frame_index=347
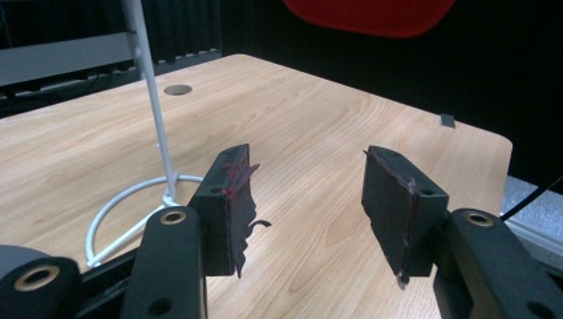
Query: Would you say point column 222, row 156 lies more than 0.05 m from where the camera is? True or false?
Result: true
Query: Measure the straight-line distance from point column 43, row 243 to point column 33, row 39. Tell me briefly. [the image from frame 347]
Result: About 1.929 m.
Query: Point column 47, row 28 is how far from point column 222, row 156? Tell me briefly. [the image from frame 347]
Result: Close to 2.129 m.
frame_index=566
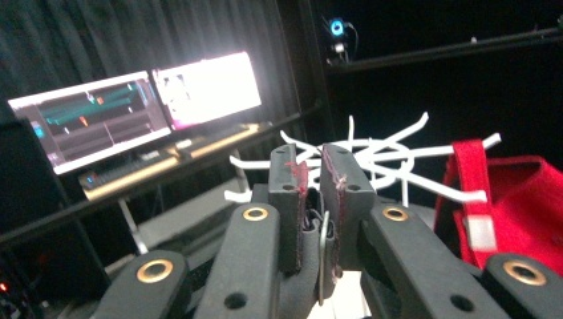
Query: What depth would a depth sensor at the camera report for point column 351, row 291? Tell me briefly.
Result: Close to 0.604 m.
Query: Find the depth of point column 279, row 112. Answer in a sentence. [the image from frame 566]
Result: That's 2.656 m.
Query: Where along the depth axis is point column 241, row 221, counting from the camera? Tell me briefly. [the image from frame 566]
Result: Roughly 0.070 m.
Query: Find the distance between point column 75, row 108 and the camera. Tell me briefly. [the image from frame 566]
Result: Close to 1.339 m.
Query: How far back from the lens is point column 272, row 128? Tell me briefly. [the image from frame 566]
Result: 1.459 m.
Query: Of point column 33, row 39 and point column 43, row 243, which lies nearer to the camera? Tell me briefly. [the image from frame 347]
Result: Point column 43, row 243, it seems.
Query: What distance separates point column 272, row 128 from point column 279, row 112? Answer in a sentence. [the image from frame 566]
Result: I get 1.230 m.
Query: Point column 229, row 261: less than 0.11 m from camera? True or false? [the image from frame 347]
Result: true
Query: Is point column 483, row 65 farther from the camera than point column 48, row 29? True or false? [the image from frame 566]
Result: false
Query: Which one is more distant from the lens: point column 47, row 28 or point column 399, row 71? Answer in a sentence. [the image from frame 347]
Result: It's point column 47, row 28.
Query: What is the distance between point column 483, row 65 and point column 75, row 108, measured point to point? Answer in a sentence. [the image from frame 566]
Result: My estimate is 1.797 m.
